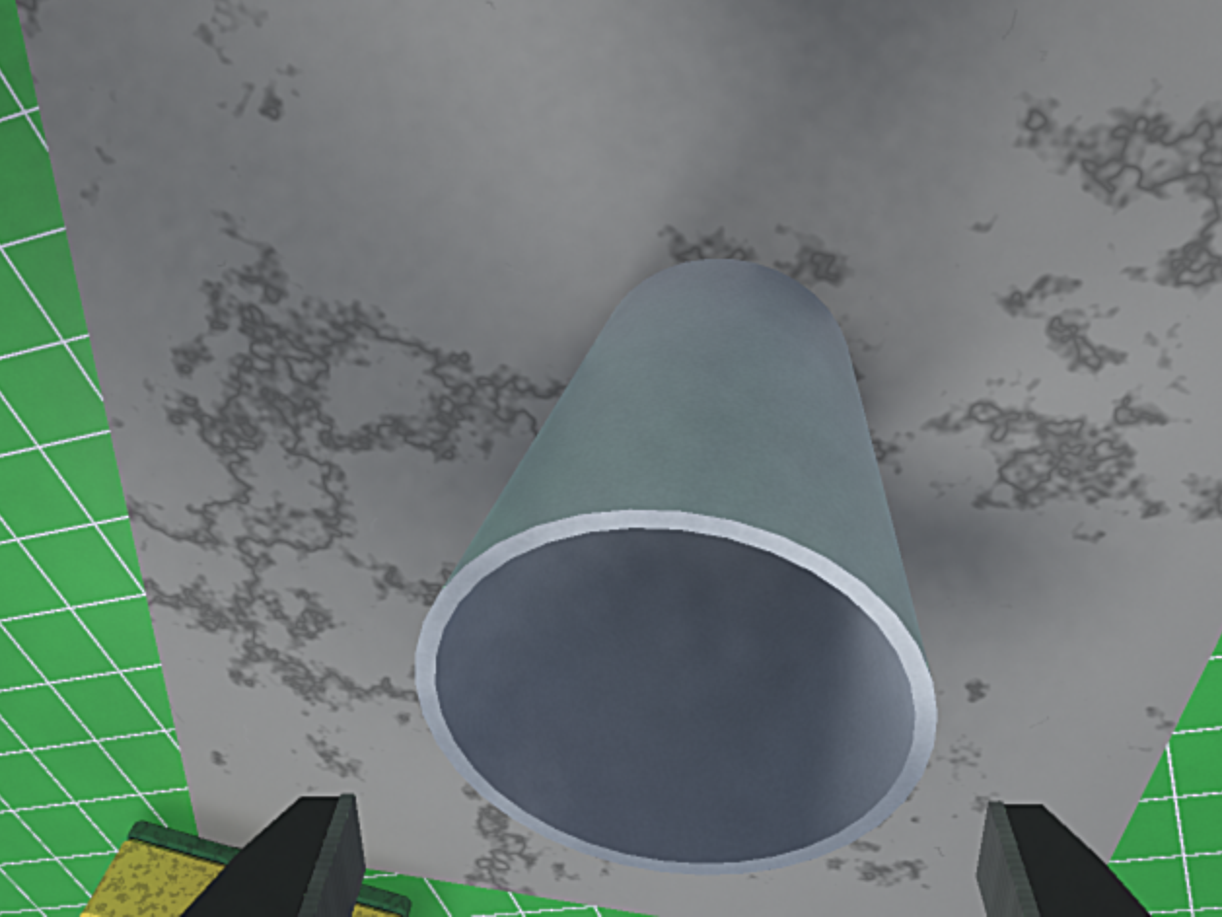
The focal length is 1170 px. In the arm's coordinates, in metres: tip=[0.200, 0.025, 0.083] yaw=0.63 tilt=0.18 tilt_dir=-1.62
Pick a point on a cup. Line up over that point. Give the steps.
Cup: pixel (682, 633)
Spot straight below the gripper: (733, 389)
Offset right in the image ~ -0.006 m
Offset up in the image ~ -0.028 m
Image right, in the arm's axes = (cos(yaw), sin(yaw)) = (cos(0.63), sin(0.63)) = (0.808, 0.589)
Image up, in the arm's axes = (-sin(yaw), cos(yaw)) = (-0.589, 0.808)
Move = offset right * image right + offset up * image up = -0.006 * (0.808, 0.589) + (-0.028) * (-0.589, 0.808) = (0.012, -0.026) m
Goal = tip + move = (0.200, 0.025) + (0.012, -0.026) = (0.212, -0.001) m
Length of the move = sqrt(0.012**2 + (-0.026)**2) = 0.029 m
Already lined up (within 0.02 m)? 0.029 >= 0.02, so no
